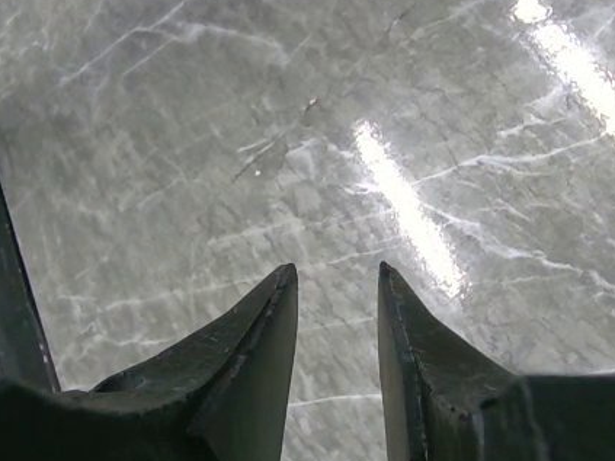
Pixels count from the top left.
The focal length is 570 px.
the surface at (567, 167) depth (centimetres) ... 24.6
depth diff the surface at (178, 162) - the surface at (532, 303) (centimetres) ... 15.0
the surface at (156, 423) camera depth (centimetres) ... 5.4
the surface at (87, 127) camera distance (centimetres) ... 47.1
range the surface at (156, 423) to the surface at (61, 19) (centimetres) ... 53.1
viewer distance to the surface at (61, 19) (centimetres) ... 50.4
